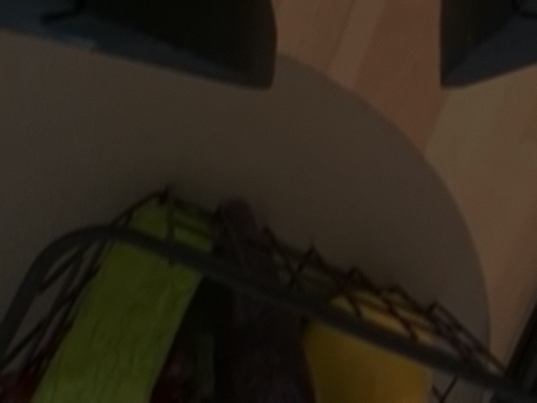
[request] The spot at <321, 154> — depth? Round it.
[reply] approximately 13 inches
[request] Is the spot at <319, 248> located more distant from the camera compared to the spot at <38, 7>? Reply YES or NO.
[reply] YES
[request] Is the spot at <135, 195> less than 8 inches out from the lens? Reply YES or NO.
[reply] NO
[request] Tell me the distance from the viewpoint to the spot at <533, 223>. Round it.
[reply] approximately 14 inches
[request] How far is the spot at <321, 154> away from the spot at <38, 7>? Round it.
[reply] approximately 11 inches
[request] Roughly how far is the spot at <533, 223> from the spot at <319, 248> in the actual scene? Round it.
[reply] approximately 5 inches
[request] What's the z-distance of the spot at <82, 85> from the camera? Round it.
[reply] approximately 13 inches
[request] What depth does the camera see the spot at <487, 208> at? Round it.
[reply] approximately 14 inches
